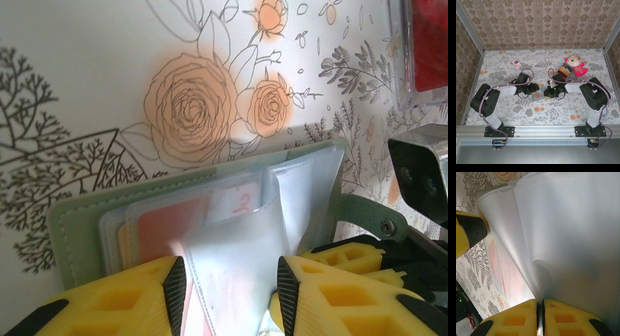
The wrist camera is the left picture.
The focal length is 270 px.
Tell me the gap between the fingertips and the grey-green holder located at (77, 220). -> Approximately 52mm.
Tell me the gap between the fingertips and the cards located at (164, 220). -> Approximately 29mm.
